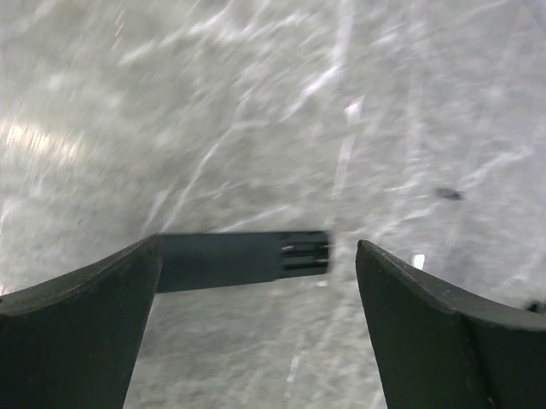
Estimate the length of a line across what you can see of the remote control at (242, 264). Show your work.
Real size ≈ 3.8 cm
Edges: (241, 232), (244, 283)
Size in pixels = sqrt((244 - 241)^2 + (283 - 232)^2) = 51 px
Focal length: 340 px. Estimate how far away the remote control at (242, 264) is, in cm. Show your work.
Depth = focal length * real size / size in pixels = 340 * 3.8 / 51 = 25.3 cm
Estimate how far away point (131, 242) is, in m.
0.214
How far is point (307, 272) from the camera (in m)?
0.280
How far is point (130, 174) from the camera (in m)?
0.212
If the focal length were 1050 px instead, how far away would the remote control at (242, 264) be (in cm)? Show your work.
Depth = focal length * real size / size in pixels = 1050 * 3.8 / 51 = 78.2 cm
